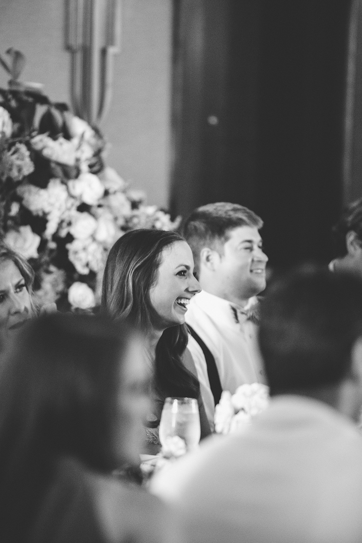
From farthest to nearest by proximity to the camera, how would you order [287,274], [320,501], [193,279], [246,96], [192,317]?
[246,96] → [192,317] → [193,279] → [287,274] → [320,501]

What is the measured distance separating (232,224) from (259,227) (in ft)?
0.84

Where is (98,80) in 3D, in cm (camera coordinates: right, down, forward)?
(-42, -96, 850)

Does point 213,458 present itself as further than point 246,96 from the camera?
No

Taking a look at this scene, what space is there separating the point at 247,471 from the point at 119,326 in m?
0.29

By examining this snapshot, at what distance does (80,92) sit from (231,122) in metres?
1.58

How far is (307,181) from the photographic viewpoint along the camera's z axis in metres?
10.0

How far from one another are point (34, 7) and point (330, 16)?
2282mm

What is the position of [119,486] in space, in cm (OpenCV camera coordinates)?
(-8, 29, 229)

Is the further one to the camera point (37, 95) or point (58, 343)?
point (37, 95)

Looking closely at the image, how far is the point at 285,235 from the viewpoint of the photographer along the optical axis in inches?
393

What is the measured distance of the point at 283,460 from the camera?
227 centimetres

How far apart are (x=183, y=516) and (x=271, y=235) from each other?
7.68 meters

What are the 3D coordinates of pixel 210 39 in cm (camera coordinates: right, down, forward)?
(17, -133, 962)

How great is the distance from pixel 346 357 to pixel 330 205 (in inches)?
293

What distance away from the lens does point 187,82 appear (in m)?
9.45

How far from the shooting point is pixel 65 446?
7.42ft

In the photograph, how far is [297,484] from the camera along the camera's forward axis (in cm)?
223

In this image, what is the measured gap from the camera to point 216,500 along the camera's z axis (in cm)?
229

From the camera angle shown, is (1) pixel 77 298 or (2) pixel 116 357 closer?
(2) pixel 116 357

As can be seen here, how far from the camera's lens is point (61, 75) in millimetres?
8375

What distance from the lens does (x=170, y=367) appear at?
5516mm

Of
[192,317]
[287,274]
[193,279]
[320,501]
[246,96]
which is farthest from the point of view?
[246,96]
